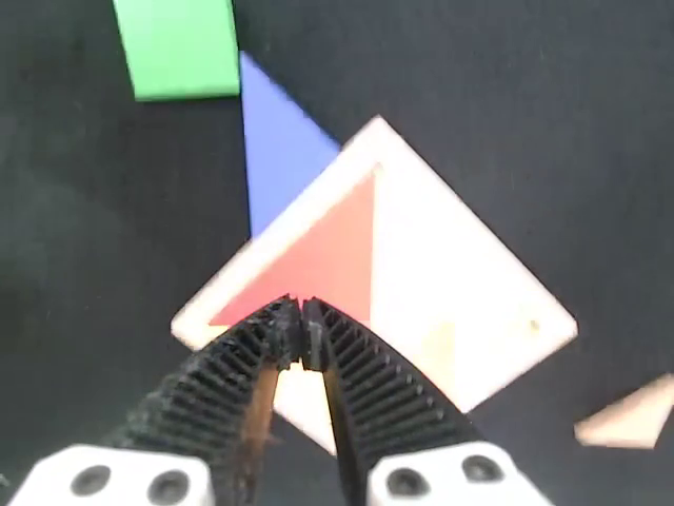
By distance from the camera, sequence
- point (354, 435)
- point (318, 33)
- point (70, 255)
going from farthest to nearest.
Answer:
point (70, 255) → point (318, 33) → point (354, 435)

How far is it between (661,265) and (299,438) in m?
0.177

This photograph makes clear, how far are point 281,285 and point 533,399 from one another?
131mm

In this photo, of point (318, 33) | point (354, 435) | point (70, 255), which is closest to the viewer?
point (354, 435)

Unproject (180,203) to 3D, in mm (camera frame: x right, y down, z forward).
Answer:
(-58, -16, 185)

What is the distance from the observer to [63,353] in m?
0.209

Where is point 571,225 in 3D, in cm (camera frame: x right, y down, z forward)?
(9.6, -0.8, 19.2)

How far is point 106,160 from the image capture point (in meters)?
0.178

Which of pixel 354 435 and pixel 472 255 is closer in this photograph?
pixel 354 435

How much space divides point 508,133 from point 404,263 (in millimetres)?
63

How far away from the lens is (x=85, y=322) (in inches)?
8.02

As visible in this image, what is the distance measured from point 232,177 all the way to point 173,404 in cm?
10.7

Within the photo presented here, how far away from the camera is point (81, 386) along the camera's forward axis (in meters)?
0.216

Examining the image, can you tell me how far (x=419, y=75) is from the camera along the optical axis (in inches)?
6.71

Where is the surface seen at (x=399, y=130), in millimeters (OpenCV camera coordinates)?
(25, -43, 177)

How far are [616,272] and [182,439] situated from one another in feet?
0.611

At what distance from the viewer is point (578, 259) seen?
19.7cm

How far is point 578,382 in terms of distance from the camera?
0.724 feet

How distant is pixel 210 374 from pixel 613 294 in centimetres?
17.8

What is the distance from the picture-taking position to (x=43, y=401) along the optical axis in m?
0.219

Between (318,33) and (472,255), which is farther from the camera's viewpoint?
(472,255)

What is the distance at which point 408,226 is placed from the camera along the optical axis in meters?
0.190

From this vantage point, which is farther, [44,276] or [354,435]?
[44,276]
